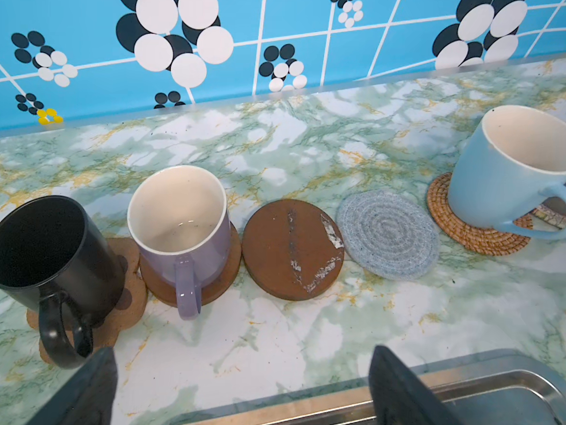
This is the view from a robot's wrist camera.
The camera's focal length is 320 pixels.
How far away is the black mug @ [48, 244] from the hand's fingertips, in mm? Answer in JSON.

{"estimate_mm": 285}

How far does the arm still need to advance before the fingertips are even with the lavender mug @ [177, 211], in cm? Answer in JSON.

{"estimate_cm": 22.9}

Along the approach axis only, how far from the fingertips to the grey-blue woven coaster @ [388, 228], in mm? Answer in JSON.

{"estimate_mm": 234}

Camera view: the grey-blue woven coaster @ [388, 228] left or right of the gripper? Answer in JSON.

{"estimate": "right"}

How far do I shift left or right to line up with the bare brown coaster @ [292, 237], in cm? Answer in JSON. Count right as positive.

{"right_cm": 6.1}

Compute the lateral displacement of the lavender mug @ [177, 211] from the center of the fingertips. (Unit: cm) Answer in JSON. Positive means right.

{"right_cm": -6.3}

